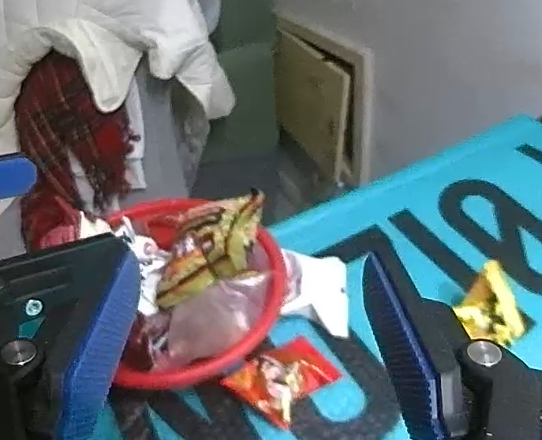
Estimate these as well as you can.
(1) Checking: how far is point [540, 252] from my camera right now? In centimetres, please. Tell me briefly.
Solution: Measured from the camera, point [540, 252] is 39.8 cm away.
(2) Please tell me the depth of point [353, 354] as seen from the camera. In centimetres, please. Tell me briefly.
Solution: The camera's distance to point [353, 354] comes out to 34.7 cm.
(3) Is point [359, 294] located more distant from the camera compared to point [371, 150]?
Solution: no
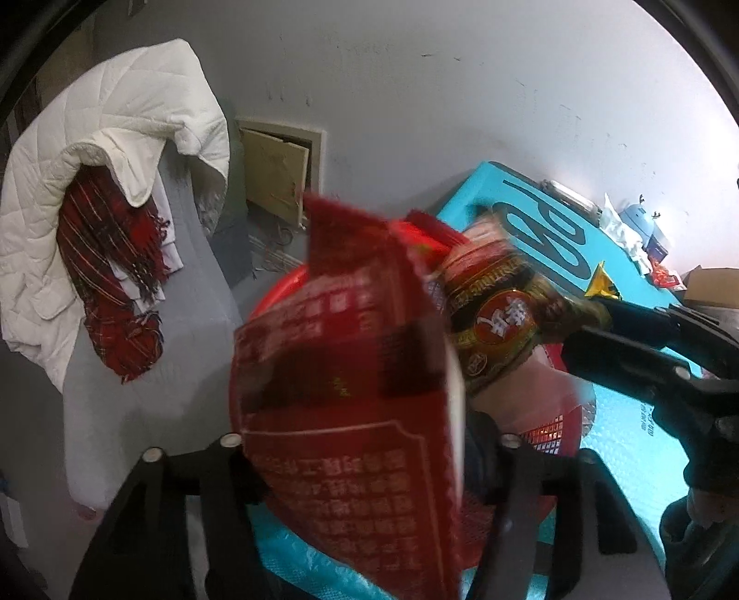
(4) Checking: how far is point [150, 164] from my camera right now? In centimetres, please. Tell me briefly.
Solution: Measured from the camera, point [150, 164] is 28.9 cm away.
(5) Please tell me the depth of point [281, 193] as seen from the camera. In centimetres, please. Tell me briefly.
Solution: The camera's distance to point [281, 193] comes out to 85.0 cm.
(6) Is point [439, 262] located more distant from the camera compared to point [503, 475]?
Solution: yes
